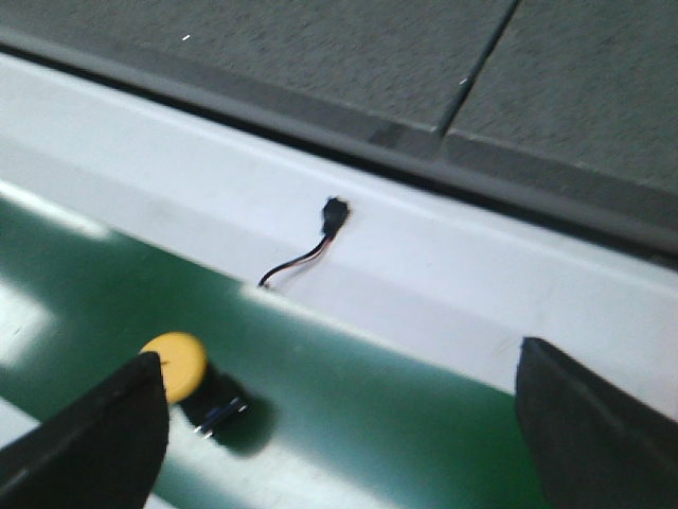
camera to the yellow button at <177, 366> longer than camera to the white table at <445, 266>? Yes or no?
=> No.
Camera distance of the point at <572, 168>? Round it.
=> 36 centimeters.
Along the viewing direction, how far away is the point at <485, 267>? Round it.
=> 43 centimeters.
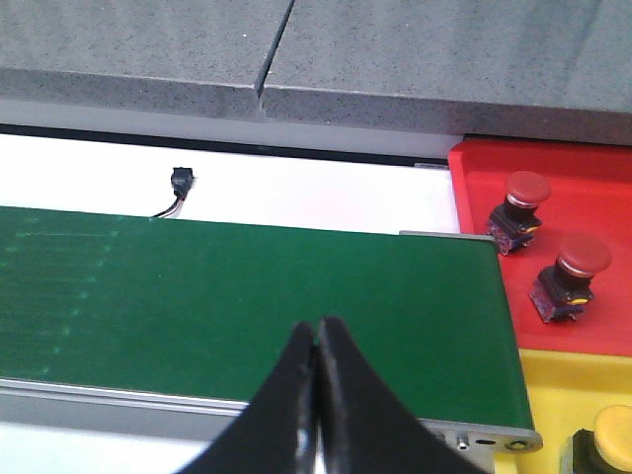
camera to the red tray at <473, 168> longer than camera to the yellow button at <612, 431>? Yes or no?
=> Yes.
Camera distance of the point at <317, 139>? Round it.
=> 56 centimeters.
Along the viewing direction, how far away is the point at <581, 199>? Round it.
=> 52 centimeters.
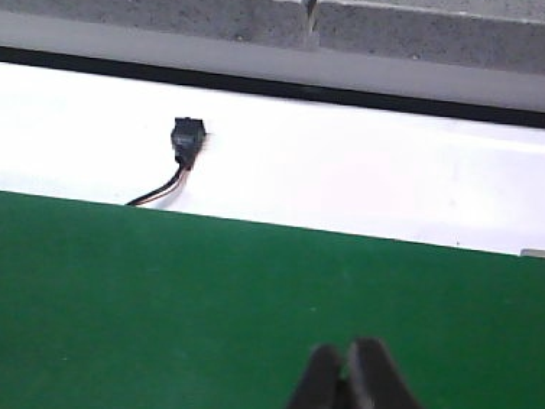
camera to the point at <275, 9> longer than camera to the belt at <97, 323>? Yes or no?
=> Yes.
Camera distance of the point at <466, 158>? Round it.
=> 49 centimeters.
Along the viewing direction, how far away is the point at <443, 211>? Round it.
=> 46 centimeters.
